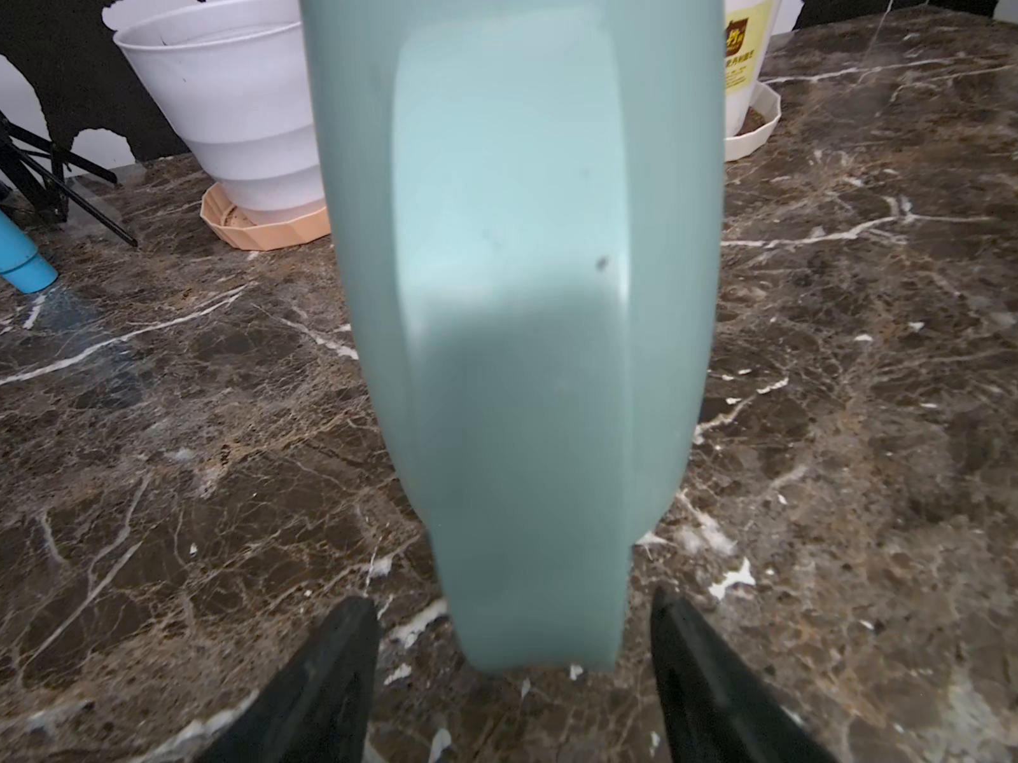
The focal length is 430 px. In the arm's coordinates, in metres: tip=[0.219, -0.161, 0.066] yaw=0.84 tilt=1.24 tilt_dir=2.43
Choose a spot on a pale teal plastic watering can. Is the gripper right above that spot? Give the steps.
Pale teal plastic watering can: at (520, 125)
Going straight down, the gripper lands at: (524, 672)
Gap right in the image: about 0.006 m
Gap up in the image: about 0.026 m
Image right, in the arm's axes = (cos(yaw), sin(yaw)) = (cos(0.84), sin(0.84)) = (0.667, 0.745)
Image up, in the arm's axes = (-sin(yaw), cos(yaw)) = (-0.745, 0.667)
Move = gap right * image right + gap up * image up = 0.006 * (0.667, 0.745) + 0.026 * (-0.745, 0.667) = (-0.015, 0.022) m
Target = tip + move = (0.219, -0.161) + (-0.015, 0.022) = (0.204, -0.139) m
Distance to move = sqrt((-0.015)^2 + 0.022^2) = 0.027 m
Lined up (within 0.02 m)? 0.027 >= 0.02, so no
